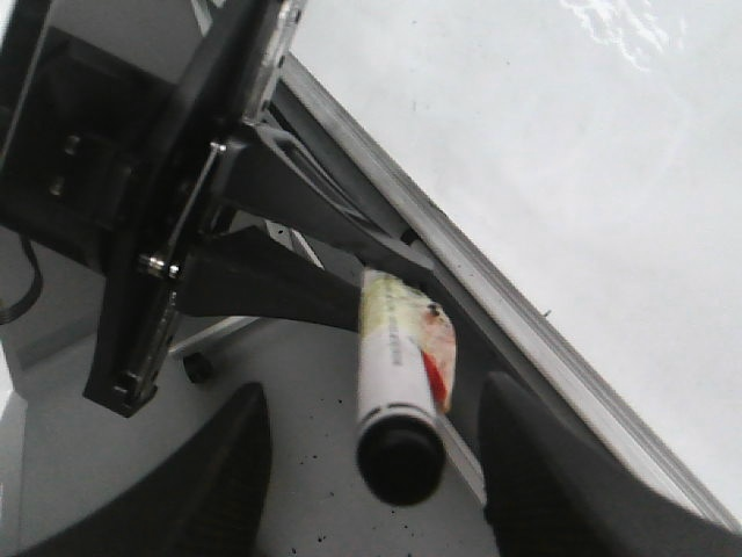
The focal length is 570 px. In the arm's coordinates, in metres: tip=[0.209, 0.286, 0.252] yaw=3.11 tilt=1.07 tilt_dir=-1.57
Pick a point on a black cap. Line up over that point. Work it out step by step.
Black cap: at (399, 463)
Where the gripper would land: (379, 420)
Gap right in the picture ≈ 0.005 m
Gap up in the picture ≈ -0.017 m
Picture right, in the arm's axes = (cos(yaw), sin(yaw)) = (cos(3.11), sin(3.11)) = (-1.000, 0.032)
Picture up, in the arm's axes = (-sin(yaw), cos(yaw)) = (-0.032, -1.000)
Move = gap right × picture right + gap up × picture up = 0.005 × (-1.000, 0.032) + (-0.017) × (-0.032, -1.000) = (-0.004, 0.017) m
Target = tip + move = (0.209, 0.286) + (-0.004, 0.017) = (0.205, 0.303) m
Distance to move = √((-0.004)² + 0.017²) = 0.017 m
Lined up already (within 0.02 m)? 0.017 < 0.02, so yes
